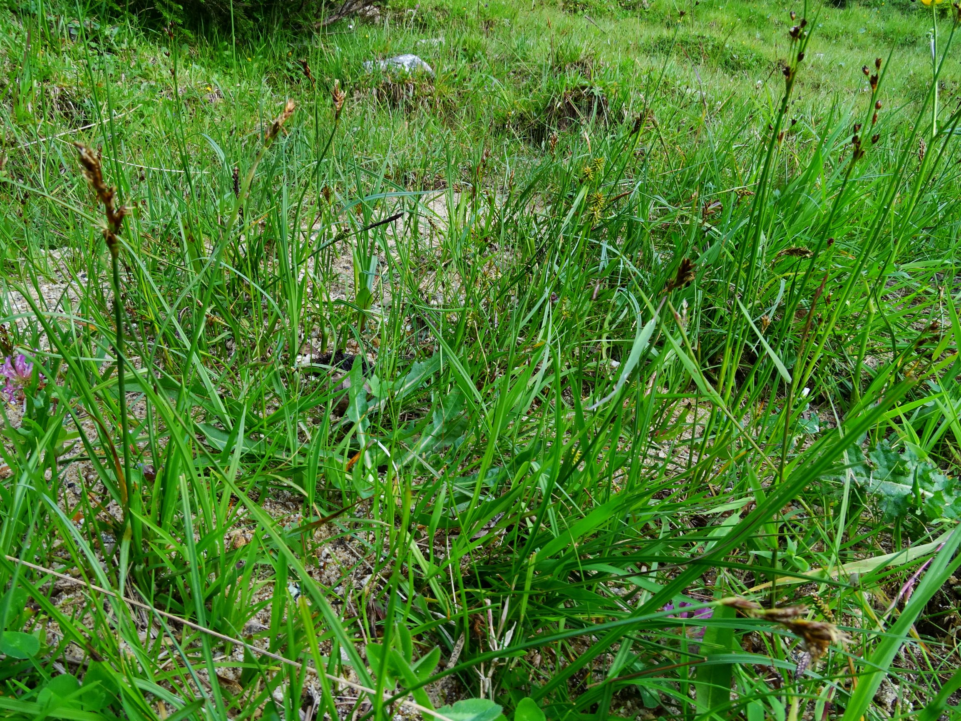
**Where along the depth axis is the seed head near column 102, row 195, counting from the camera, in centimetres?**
approx. 21.2 cm

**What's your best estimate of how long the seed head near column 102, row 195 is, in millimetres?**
approx. 34 mm

